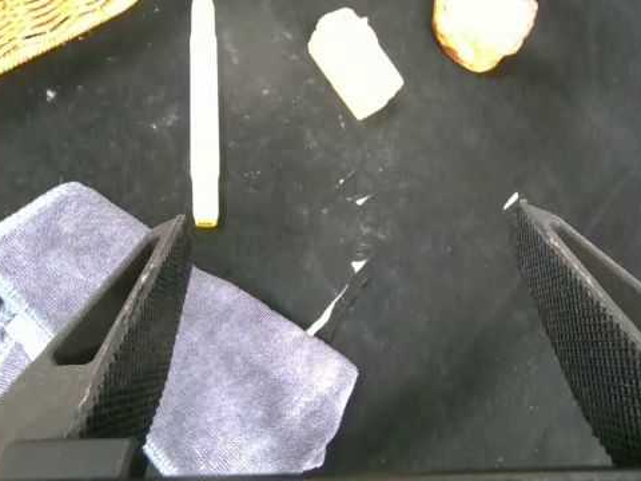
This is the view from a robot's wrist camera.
**Please report the distance between the lens and the towel seen at (x=239, y=366).
1: 21cm 2: 45cm 3: 98cm 4: 10cm**
1

**Please report the distance between the lens and the point at (x=363, y=265).
1: 54cm 2: 28cm 3: 104cm 4: 201cm**
2

**Please report the distance between the lens and the point at (x=601, y=74).
1: 42cm 2: 89cm**
1

**Please report the distance between the lens and the point at (x=110, y=193).
1: 12cm 2: 6cm 3: 24cm**
3

**Please report the distance between the lens and the point at (x=382, y=436).
1: 25cm 2: 18cm**
1

**Please report the distance between the lens and the point at (x=135, y=354).
1: 2cm 2: 5cm 3: 8cm 4: 3cm**
3

